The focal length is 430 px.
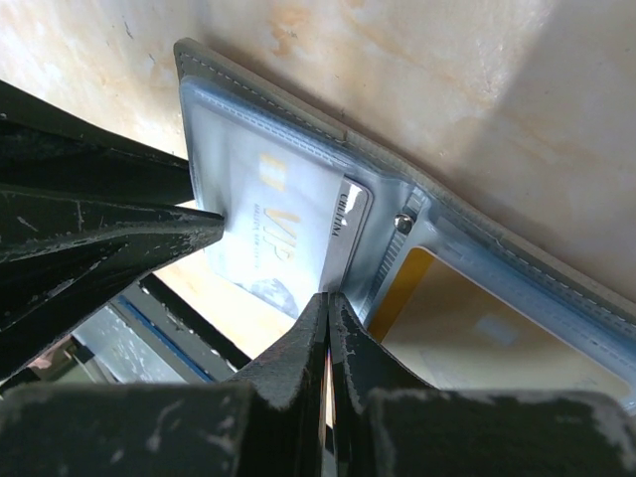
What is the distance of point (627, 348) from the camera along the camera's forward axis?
86mm

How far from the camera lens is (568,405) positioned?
0.103ft

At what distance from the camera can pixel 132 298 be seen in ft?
1.190

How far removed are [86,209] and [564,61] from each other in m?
0.103

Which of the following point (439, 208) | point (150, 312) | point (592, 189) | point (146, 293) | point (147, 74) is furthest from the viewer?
point (150, 312)

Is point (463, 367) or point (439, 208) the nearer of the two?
point (439, 208)

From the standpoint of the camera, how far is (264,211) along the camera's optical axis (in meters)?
0.135

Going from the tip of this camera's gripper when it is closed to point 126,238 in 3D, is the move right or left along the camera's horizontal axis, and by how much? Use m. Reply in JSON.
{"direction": "left", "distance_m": 0.057}

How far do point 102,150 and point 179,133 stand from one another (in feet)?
0.164

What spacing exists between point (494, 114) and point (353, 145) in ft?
0.114

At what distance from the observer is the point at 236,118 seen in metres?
0.116

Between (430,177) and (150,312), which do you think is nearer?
(430,177)

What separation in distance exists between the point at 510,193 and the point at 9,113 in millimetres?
110

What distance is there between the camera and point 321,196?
115 mm

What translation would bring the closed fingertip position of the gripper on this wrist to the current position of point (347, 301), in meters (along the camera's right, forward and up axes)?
(0.005, -0.017, 0.002)

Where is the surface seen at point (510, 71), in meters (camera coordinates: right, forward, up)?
(0.035, 0.075, 0.030)

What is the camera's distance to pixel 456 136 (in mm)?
90

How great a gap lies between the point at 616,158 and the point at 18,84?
28.6cm

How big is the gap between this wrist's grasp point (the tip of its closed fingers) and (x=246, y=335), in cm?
11.4

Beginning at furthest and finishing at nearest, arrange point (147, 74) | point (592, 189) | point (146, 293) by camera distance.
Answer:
point (146, 293) → point (147, 74) → point (592, 189)

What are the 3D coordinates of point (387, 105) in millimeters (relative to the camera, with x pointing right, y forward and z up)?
(16, 96, 30)

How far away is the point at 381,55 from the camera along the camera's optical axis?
0.090 m

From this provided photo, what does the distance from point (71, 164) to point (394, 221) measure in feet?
0.273

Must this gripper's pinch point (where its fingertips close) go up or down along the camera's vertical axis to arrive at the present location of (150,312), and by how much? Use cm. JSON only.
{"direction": "down", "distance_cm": 3.8}

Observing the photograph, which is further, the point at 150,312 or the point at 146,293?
the point at 150,312

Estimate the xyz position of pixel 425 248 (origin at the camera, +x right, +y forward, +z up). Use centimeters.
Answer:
(2.6, 10.3, -0.3)

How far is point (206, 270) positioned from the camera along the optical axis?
0.229m
